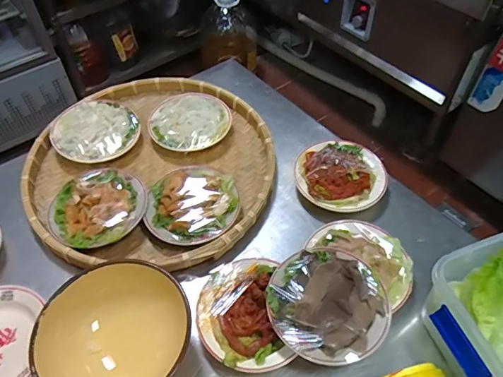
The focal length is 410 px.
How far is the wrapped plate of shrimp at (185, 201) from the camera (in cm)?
66.1
